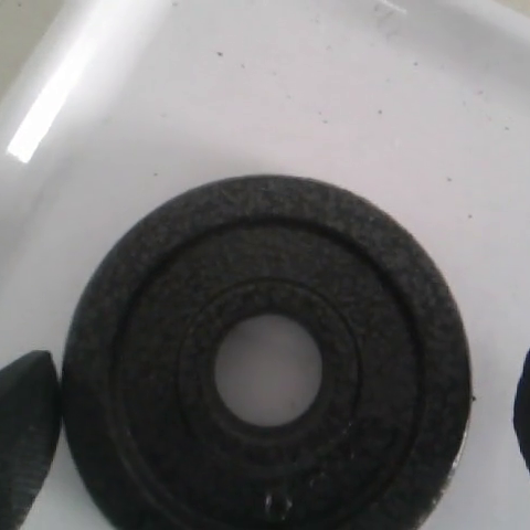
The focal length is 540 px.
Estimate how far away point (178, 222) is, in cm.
11.8
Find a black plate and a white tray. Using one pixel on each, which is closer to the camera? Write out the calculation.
Black plate: at (275, 443), depth ~ 11.4 cm
White tray: at (275, 99), depth ~ 14.9 cm
Compare the depths: 11.4 < 14.9
Closer: black plate
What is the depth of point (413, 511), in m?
0.109
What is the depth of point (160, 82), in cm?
14.8
